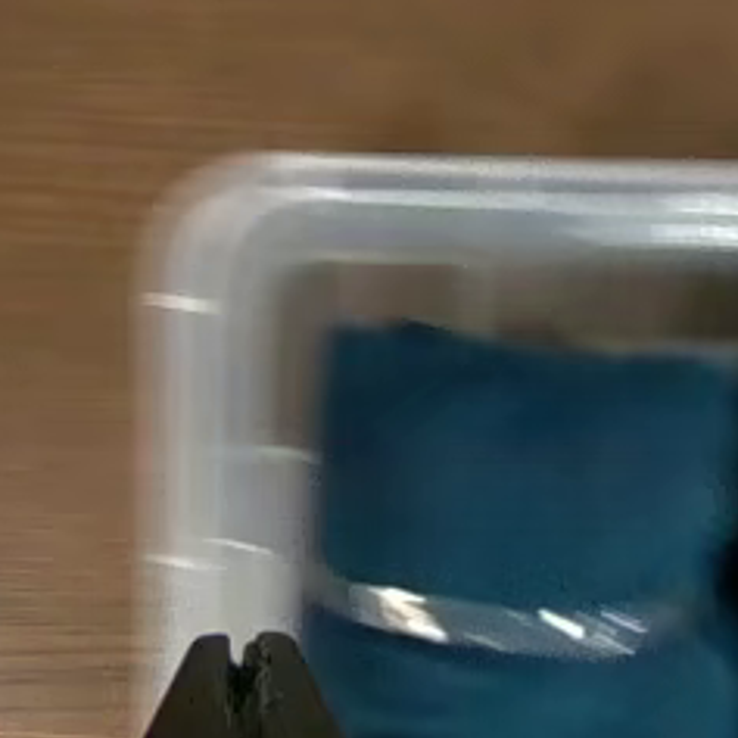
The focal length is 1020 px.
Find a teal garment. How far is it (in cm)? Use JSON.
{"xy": [534, 468], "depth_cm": 27.6}
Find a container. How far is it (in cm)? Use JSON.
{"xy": [699, 281], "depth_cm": 34.1}
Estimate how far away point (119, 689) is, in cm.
36.3
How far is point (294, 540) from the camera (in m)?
0.310
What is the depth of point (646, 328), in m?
0.345
